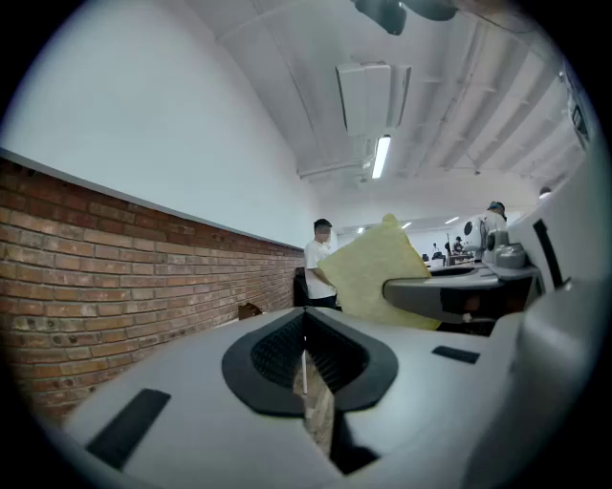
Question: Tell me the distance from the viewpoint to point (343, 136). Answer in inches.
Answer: 78.2 inches

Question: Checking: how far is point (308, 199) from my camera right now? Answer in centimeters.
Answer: 284.2 centimeters

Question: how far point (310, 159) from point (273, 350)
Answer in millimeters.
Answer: 2916 millimeters

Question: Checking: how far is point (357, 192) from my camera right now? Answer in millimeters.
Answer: 3597 millimeters

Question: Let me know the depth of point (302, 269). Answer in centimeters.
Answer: 225.4 centimeters

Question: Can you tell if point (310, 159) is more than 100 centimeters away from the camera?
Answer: Yes

